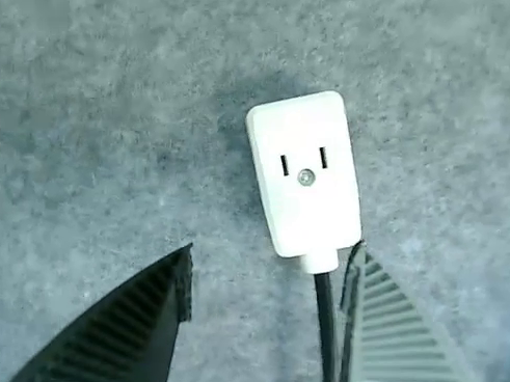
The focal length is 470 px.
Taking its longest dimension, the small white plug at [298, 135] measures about 2.2 in.
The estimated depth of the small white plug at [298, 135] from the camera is 5.5 in.
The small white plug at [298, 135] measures 1.1 in across.
